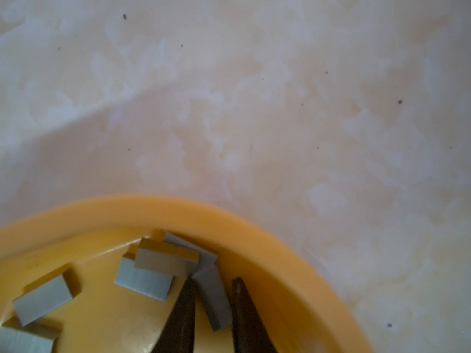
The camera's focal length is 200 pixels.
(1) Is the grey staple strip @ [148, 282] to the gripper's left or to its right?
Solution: left
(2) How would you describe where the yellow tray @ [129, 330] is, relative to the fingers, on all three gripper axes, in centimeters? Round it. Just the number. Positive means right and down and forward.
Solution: -4, 2, 0
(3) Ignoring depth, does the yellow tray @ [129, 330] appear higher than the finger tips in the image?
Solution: no
